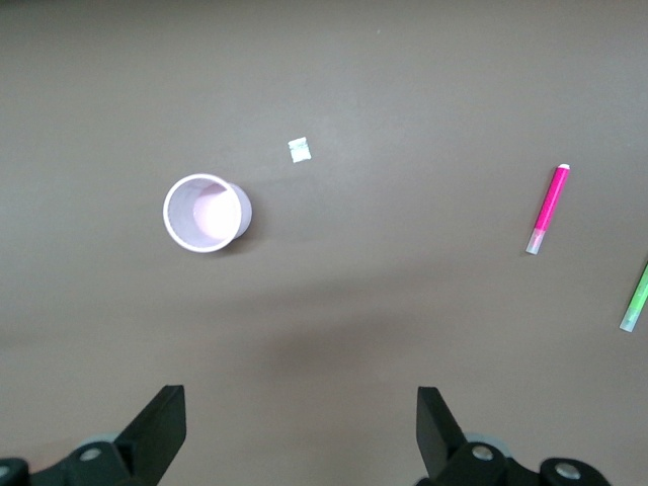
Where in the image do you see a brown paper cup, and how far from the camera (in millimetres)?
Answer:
not visible
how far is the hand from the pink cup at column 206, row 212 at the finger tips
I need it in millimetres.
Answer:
418
